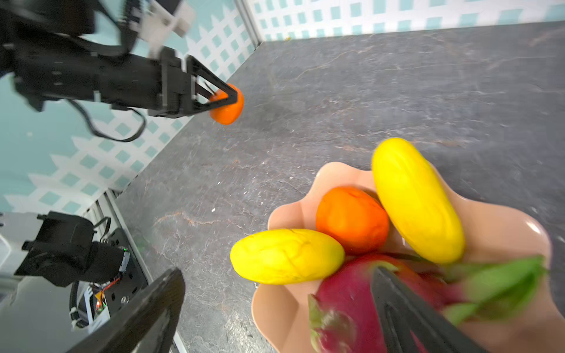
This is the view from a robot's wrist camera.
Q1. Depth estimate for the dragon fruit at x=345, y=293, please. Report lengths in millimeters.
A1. 164 millimeters.

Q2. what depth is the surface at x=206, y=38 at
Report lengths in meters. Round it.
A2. 0.69 meters.

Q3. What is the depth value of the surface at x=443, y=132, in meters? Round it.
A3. 0.30 meters.

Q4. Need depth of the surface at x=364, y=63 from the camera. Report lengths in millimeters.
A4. 458 millimeters.

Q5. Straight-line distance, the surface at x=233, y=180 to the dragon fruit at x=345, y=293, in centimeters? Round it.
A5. 31 centimeters.

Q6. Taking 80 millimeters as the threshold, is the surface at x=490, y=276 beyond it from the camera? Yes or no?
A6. Yes.

